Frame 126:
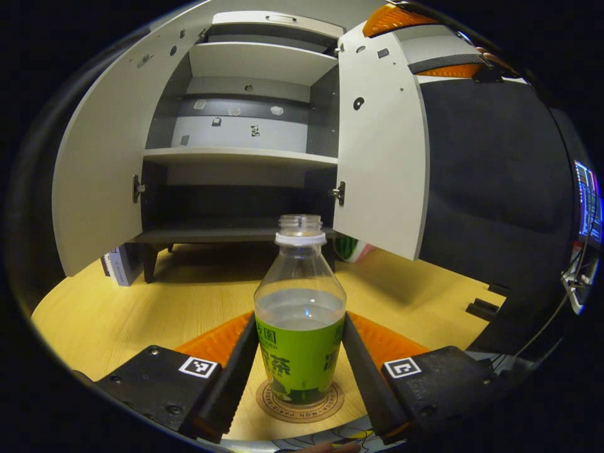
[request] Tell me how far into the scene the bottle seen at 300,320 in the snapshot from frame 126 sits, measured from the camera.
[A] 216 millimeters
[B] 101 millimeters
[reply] B
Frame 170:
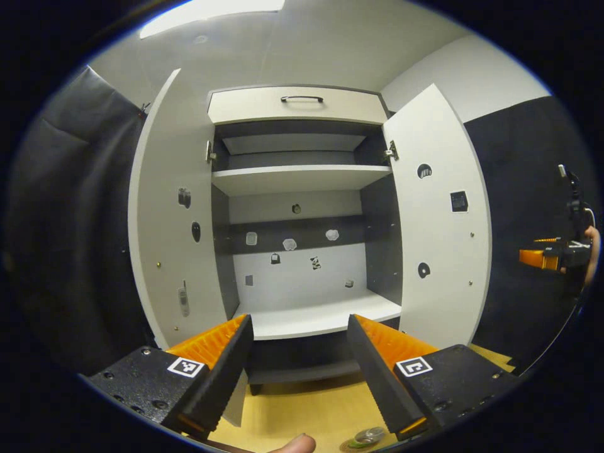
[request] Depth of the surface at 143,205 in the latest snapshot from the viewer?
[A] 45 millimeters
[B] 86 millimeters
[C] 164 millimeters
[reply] C
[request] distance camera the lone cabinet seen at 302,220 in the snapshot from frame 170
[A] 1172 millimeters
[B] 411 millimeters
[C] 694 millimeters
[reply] C
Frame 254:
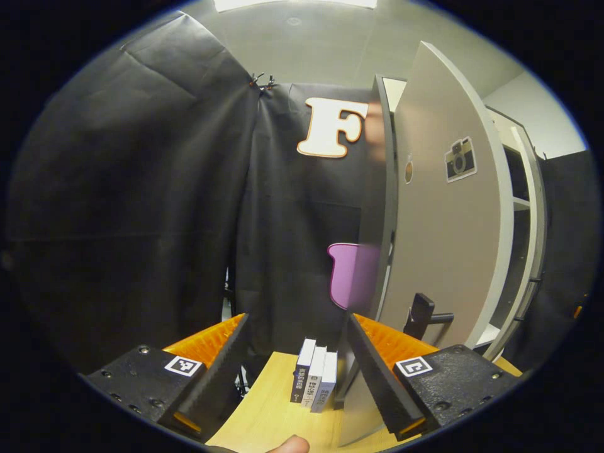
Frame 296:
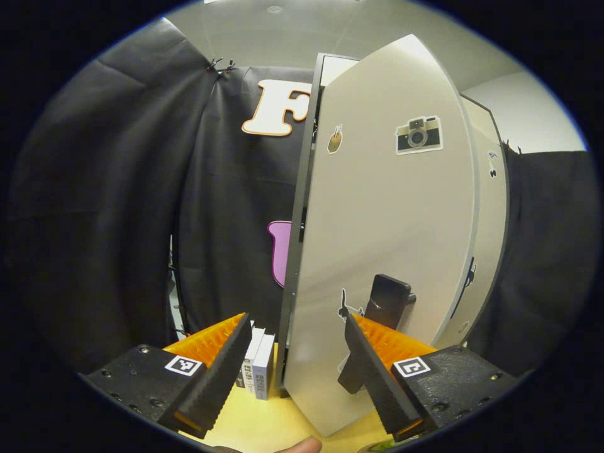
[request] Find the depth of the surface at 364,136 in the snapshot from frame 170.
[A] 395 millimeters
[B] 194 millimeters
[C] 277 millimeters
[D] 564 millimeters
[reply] D
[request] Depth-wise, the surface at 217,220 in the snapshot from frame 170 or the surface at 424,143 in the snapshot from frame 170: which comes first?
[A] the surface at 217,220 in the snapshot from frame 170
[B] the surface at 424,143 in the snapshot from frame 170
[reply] B
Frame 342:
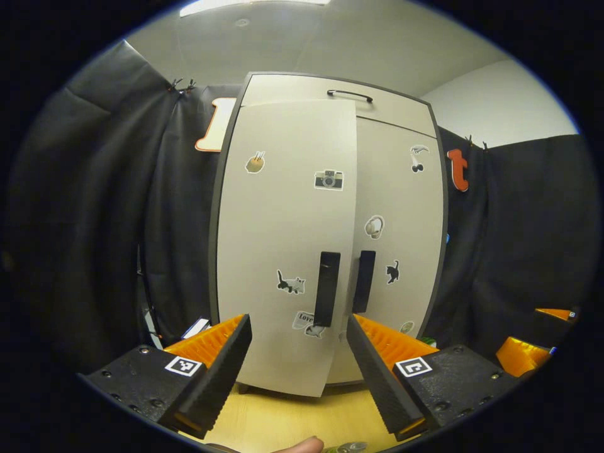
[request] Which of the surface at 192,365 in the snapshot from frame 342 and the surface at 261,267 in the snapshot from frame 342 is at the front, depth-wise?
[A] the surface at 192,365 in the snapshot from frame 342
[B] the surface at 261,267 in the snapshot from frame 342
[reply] A
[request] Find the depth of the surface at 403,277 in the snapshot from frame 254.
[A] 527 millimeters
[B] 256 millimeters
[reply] B
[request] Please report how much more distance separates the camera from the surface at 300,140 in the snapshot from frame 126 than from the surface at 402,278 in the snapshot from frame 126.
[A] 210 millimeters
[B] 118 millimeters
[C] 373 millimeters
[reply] A
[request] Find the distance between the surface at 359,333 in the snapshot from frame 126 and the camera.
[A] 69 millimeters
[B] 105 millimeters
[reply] B
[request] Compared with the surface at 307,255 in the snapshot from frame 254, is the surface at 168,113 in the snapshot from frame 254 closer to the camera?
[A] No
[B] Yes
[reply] B
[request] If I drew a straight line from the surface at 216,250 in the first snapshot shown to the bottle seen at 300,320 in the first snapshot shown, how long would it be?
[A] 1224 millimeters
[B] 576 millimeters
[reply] B
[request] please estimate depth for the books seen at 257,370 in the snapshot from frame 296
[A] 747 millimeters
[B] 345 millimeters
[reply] B
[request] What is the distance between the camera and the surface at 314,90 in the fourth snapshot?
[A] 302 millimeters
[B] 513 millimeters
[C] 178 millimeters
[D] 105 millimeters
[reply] A
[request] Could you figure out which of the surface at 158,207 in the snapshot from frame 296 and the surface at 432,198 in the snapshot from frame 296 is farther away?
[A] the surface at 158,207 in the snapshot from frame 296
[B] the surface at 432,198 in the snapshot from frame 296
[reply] A
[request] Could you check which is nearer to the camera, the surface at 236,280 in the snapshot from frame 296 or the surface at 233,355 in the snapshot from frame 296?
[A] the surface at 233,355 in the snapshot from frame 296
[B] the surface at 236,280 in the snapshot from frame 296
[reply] A
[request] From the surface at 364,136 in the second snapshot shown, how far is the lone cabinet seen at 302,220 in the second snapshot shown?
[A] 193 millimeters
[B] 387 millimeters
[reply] B
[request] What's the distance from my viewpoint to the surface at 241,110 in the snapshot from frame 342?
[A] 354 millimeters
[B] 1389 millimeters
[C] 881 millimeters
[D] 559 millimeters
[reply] A
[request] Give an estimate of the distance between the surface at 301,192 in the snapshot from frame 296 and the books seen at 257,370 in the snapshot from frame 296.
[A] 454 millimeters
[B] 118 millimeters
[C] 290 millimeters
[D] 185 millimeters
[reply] A
